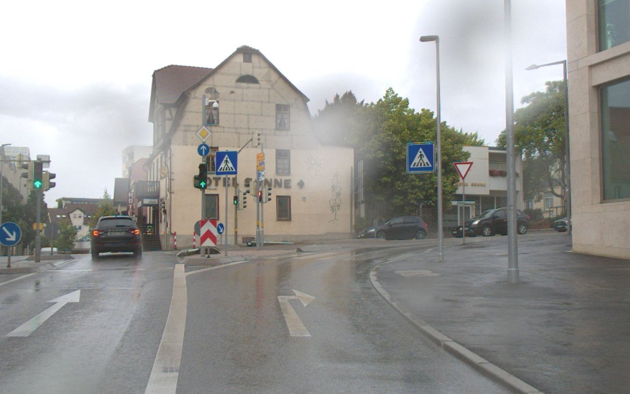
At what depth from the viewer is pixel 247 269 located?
21.4 m

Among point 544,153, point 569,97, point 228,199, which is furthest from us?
point 544,153

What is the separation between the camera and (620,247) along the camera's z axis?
19049 millimetres

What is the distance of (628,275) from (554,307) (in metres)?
5.12

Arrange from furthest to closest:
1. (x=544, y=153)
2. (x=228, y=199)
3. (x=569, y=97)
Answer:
1. (x=544, y=153)
2. (x=228, y=199)
3. (x=569, y=97)

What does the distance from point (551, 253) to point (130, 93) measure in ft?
45.4

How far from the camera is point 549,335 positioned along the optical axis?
331 inches

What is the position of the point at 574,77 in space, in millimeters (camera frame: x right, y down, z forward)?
(7614, -3351, 20847)

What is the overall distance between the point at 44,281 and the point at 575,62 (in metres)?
16.0

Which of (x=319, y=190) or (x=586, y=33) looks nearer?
(x=586, y=33)

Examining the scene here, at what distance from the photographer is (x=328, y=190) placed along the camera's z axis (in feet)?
162

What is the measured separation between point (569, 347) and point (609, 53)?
557 inches

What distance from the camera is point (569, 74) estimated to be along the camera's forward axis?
20.9 m

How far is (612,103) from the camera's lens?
20204 millimetres

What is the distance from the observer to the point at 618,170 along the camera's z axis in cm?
1981

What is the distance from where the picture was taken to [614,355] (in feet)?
23.7

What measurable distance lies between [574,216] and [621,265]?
4068mm

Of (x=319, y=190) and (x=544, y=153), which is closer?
(x=319, y=190)

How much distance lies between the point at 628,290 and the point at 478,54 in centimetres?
875

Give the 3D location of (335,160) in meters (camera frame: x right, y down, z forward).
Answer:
(1.40, -2.43, 49.55)

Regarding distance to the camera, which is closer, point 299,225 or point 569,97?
point 569,97

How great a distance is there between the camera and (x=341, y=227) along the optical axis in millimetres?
49375

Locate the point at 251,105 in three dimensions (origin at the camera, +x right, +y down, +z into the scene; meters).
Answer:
(-4.37, -5.99, 47.75)
